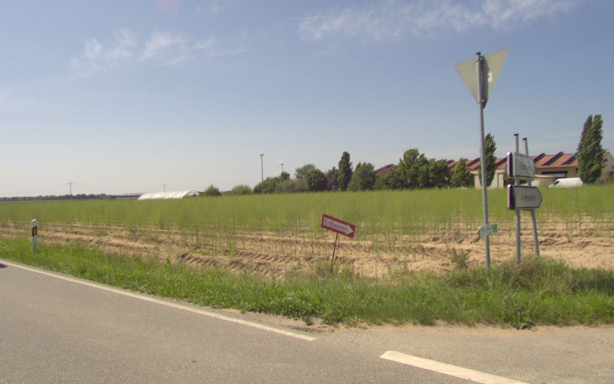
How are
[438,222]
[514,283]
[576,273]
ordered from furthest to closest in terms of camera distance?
[438,222] > [576,273] > [514,283]

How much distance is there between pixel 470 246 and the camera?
44.2ft

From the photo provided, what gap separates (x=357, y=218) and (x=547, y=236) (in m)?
5.60

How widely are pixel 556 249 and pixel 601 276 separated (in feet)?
14.4

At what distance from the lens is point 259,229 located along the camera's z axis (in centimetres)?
1740

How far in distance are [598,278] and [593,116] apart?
84135mm

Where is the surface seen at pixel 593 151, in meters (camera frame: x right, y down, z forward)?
(47.33, -6.44, 78.93)

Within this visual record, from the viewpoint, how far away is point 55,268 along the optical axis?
10693mm

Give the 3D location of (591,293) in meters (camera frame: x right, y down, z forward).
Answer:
(3.80, 1.33, 6.36)

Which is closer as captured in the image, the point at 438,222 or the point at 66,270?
the point at 66,270

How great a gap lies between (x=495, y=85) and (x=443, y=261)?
4562mm

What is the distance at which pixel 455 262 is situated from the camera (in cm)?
1007

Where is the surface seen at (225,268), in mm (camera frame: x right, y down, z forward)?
(-1839, 1683, 10383)

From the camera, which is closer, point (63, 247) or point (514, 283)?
point (514, 283)

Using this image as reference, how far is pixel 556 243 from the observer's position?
12.0m

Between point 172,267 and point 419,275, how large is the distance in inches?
226

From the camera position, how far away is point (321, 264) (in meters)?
11.0

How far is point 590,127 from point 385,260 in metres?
81.2

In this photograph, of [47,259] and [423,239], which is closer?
[47,259]

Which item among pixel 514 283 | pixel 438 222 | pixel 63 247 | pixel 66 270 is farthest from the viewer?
pixel 63 247

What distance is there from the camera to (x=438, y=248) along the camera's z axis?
1219cm

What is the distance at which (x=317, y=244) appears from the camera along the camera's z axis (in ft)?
48.7

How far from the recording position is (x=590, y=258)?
32.2ft
